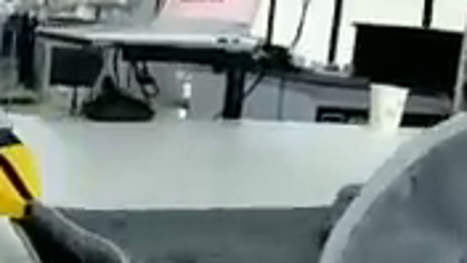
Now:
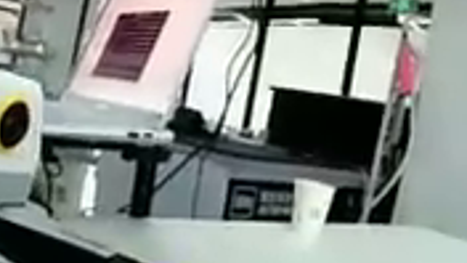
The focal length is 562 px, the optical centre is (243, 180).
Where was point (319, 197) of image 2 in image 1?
[392, 98]
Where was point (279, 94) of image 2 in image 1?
[362, 29]
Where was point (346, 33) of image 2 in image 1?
out of view
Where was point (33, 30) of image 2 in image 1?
out of view
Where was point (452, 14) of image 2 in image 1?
out of view
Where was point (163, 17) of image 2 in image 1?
out of view
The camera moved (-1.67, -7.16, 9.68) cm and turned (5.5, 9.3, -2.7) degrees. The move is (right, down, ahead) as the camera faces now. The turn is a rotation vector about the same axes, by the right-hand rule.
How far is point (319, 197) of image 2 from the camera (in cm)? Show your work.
Match in image 1: (392, 98)
Lens distortion: too large to triangulate
Depth by eye ≈ 94.4 cm
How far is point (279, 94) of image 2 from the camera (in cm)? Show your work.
Match in image 1: (362, 29)
Lens distortion: too large to triangulate
Depth by eye ≈ 427.8 cm
